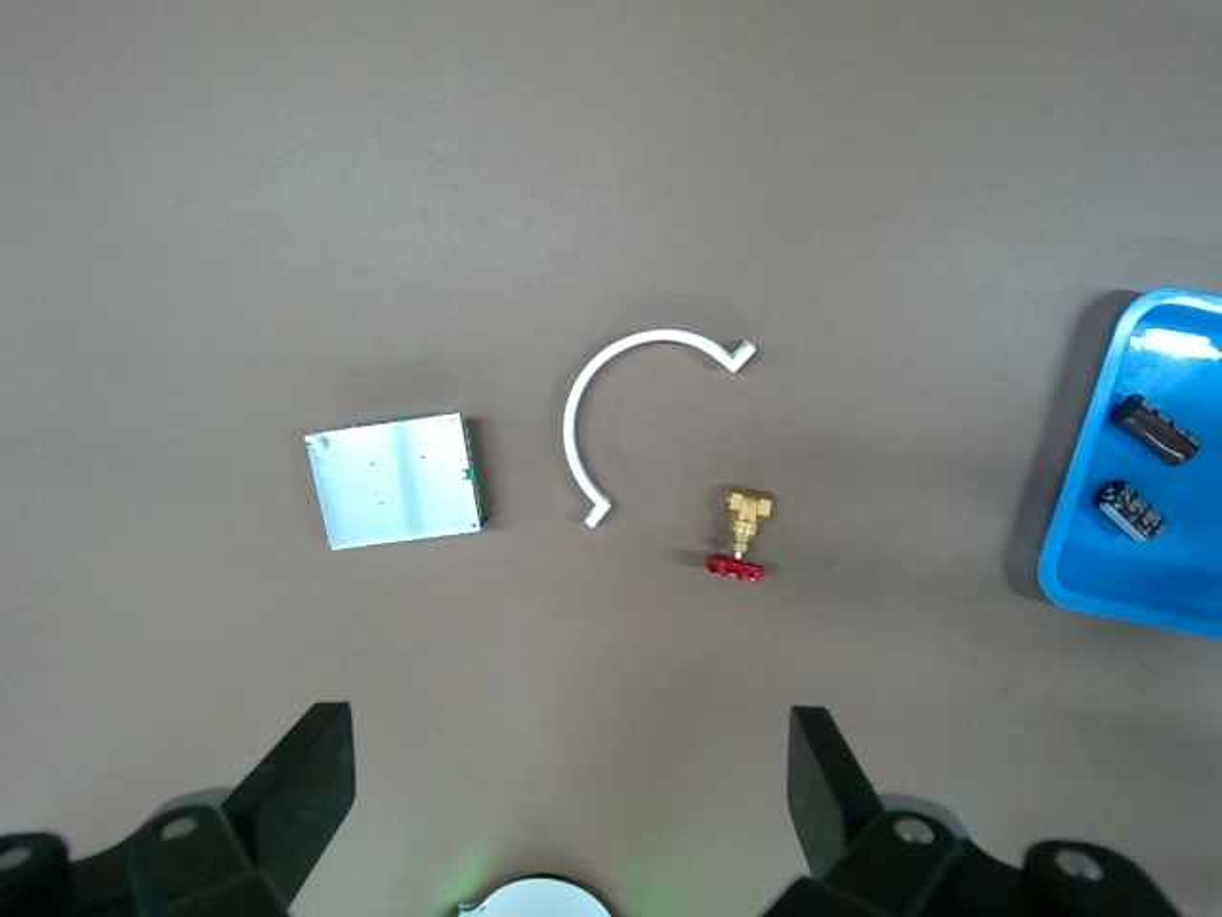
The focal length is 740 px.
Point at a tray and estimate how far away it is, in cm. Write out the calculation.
Position in the image: (1159, 581)
Edges: (1129, 306), (1129, 619)
Size in the image = 619 - 306 = 313 px
True size ~ 25.6 cm
Distance from the camera = focal length * true size / size in the image = 740 * 25.6 / 313 = 60.5 cm
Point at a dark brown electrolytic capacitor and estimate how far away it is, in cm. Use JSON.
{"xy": [1135, 415], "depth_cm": 57.6}
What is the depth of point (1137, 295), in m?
0.584
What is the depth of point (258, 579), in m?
0.663
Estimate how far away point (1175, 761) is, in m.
0.665
